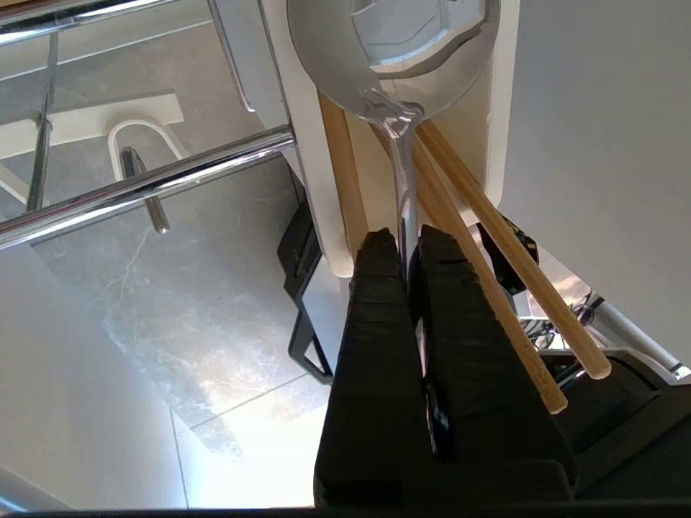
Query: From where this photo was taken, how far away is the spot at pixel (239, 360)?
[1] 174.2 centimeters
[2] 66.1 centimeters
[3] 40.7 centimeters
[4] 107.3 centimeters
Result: [4] 107.3 centimeters
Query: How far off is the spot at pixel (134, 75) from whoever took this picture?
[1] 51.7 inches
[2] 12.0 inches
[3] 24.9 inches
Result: [3] 24.9 inches
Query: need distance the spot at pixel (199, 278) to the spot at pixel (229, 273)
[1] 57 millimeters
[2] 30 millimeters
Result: [1] 57 millimeters
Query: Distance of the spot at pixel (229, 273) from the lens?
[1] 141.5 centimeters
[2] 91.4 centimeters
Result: [2] 91.4 centimeters
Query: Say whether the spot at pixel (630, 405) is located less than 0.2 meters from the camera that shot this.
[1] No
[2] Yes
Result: [1] No
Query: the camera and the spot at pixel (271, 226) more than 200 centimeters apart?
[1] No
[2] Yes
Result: [1] No
